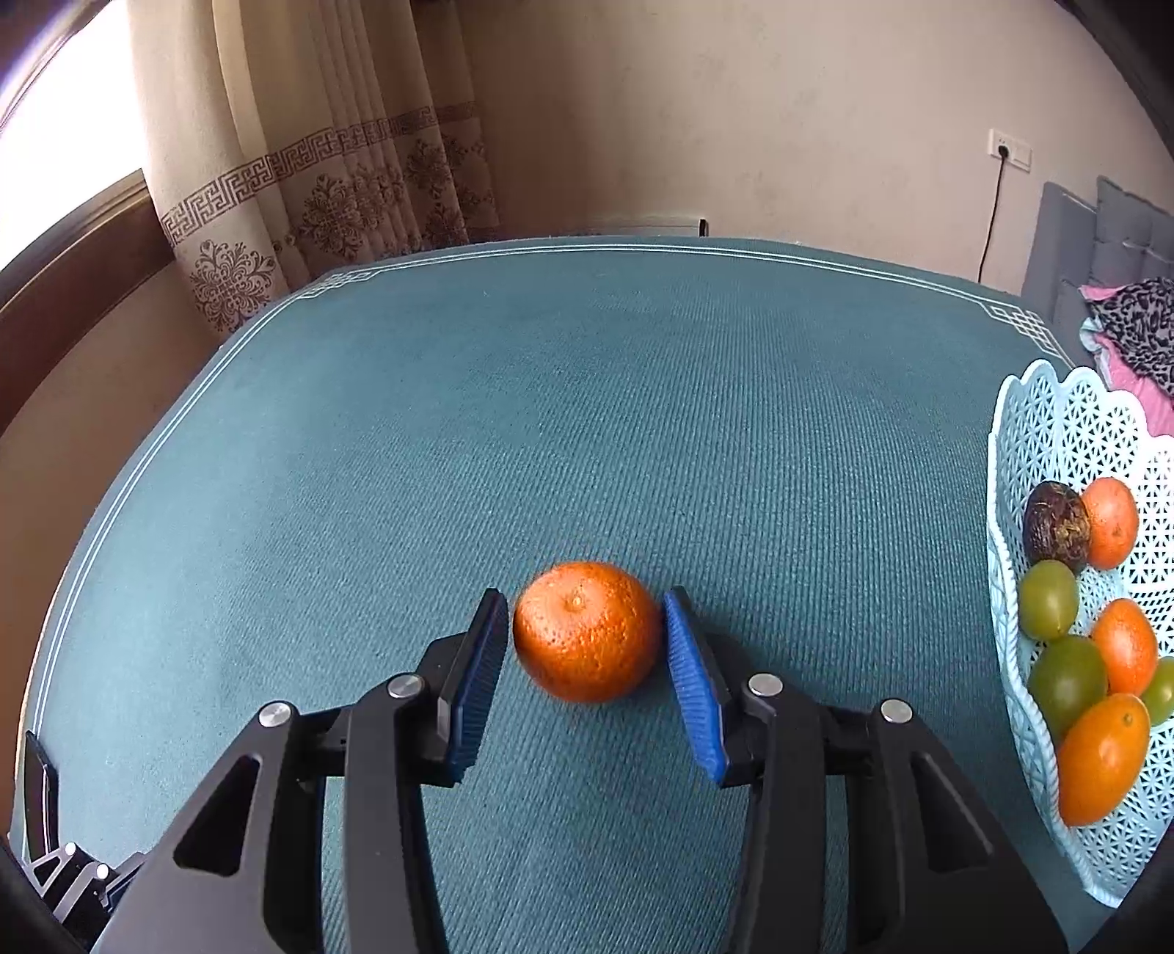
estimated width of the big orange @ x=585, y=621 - 38 millimetres.
